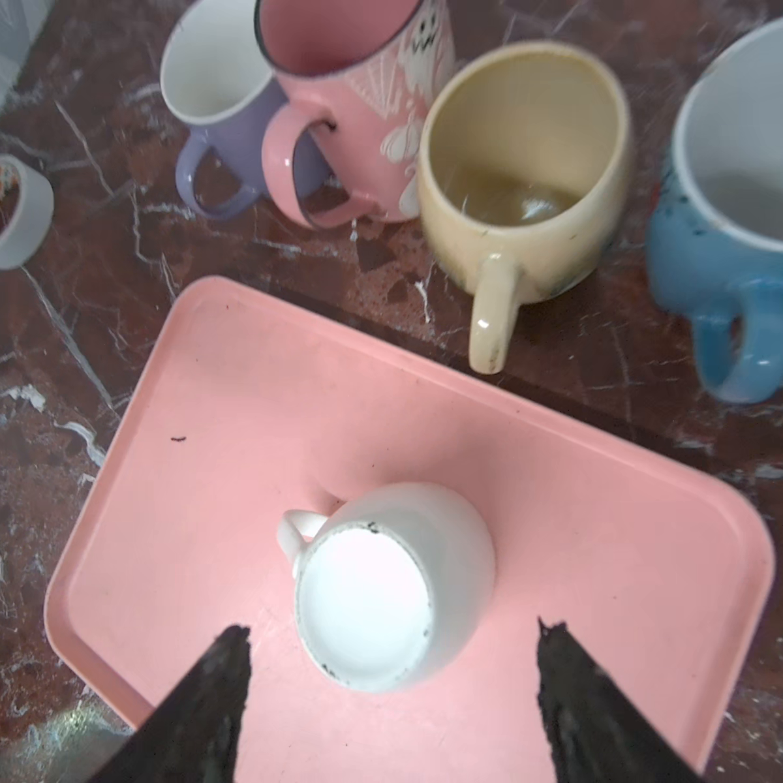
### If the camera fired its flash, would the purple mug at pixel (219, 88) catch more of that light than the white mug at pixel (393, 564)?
no

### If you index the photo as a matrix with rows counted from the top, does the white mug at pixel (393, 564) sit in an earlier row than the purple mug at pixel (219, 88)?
no

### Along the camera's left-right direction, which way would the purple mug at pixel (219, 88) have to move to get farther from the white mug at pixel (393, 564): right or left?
left

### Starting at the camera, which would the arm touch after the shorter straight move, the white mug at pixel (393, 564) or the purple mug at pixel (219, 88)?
the white mug

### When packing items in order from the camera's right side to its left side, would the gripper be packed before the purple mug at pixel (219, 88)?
yes

